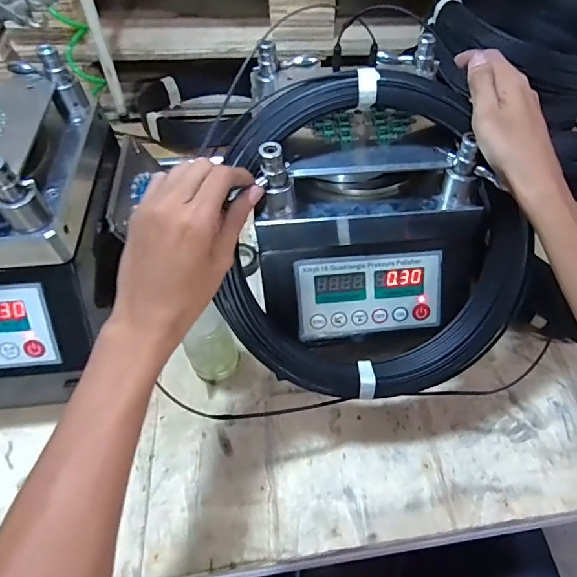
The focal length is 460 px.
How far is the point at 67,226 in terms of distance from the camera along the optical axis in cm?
46.4

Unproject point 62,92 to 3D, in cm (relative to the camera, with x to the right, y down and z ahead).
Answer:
(-23.7, -21.0, 52.6)

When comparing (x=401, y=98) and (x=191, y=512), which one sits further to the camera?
(x=191, y=512)

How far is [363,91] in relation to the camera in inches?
15.16

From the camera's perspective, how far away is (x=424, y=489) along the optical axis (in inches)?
19.91

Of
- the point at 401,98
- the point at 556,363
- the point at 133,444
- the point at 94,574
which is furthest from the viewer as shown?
the point at 556,363

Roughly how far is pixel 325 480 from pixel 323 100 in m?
0.397

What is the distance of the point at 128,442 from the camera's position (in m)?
0.330

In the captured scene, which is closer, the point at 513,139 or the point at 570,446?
the point at 513,139

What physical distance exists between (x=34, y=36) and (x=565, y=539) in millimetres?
1603

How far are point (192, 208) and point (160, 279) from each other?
0.190 feet

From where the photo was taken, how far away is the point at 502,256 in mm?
426

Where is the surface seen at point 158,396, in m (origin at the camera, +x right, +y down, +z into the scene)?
(-0.154, 0.131, 0.597)

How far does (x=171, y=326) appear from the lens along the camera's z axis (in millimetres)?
357

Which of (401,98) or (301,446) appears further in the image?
(301,446)

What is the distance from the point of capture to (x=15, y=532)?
28.6 cm

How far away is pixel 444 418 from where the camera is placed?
0.549 meters

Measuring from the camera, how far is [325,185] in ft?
1.498

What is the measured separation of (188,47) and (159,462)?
73.5cm

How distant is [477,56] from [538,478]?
452 mm

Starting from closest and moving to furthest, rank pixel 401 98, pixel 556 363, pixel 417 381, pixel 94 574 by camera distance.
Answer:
pixel 94 574
pixel 401 98
pixel 417 381
pixel 556 363

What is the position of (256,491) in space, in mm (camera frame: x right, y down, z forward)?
(-32, 223, 524)

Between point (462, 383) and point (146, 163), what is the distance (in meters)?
0.518
